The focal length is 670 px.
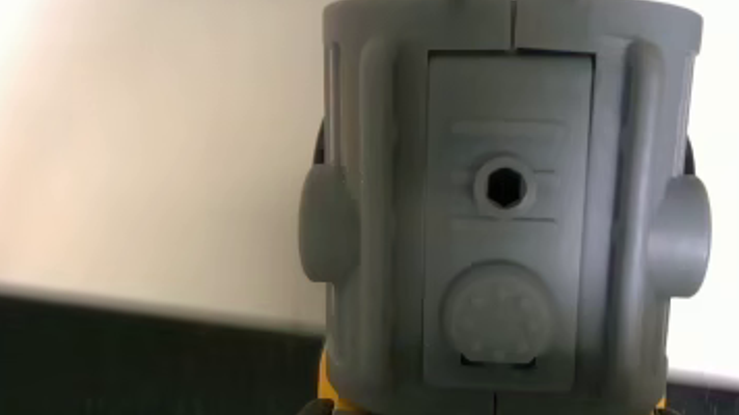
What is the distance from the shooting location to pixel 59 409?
258 mm

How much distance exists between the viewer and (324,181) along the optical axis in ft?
0.27

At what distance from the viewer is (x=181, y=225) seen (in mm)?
168

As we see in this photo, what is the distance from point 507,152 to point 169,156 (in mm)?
118

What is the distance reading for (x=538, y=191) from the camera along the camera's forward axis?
73 millimetres

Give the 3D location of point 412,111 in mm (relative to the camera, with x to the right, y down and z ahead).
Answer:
(5, -11, 76)

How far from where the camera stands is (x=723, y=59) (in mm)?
155

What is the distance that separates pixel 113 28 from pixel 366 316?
5.26 inches

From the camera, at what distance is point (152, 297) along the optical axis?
16.5 centimetres

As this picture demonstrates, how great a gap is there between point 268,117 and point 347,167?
0.09m

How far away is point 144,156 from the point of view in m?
0.17

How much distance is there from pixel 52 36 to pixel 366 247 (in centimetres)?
14.0

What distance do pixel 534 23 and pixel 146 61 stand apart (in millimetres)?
130

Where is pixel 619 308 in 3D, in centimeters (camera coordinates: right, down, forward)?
(2.9, 1.2, 7.4)

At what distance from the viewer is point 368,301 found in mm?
80

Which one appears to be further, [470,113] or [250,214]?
[250,214]

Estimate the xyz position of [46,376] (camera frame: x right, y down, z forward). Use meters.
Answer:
(-0.118, 0.063, 0.262)

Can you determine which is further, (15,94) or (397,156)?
(15,94)

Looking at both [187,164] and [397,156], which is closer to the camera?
[397,156]

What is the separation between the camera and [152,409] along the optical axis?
25.2 cm
